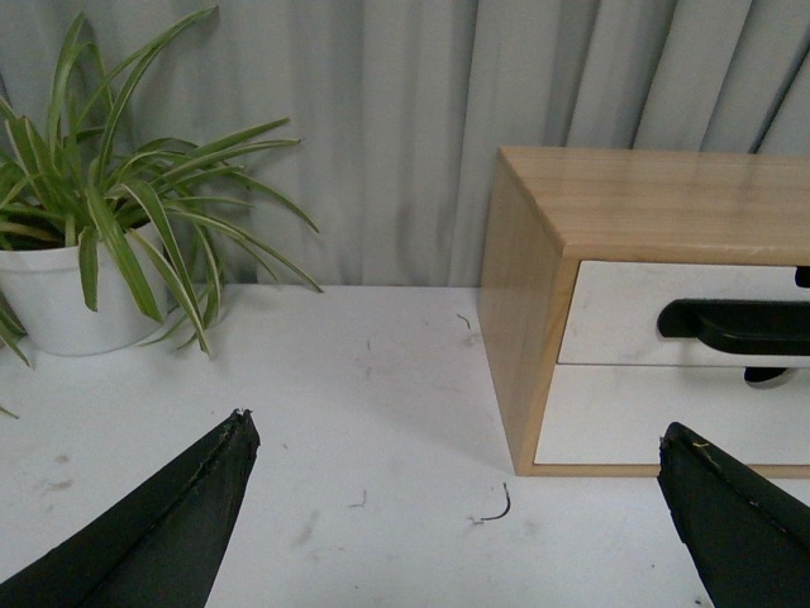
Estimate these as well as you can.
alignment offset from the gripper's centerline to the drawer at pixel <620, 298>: Right: 13.2cm, down: 8.7cm
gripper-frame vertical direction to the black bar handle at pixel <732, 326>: Down
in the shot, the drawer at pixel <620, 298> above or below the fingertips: Above
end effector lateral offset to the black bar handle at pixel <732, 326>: Right: 19.9cm
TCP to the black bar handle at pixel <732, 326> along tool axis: 19.2cm
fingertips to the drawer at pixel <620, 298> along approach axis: 21.0cm
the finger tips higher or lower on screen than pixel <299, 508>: Higher
